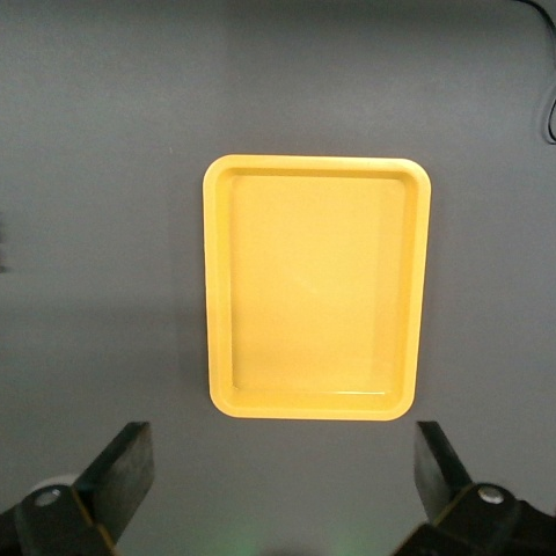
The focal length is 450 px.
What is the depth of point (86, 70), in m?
0.522
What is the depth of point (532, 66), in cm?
51.2
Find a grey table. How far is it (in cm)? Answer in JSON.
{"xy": [70, 117], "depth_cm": 53.4}
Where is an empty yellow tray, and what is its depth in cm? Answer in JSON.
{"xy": [221, 291], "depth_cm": 55.7}
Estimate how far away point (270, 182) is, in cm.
54.5
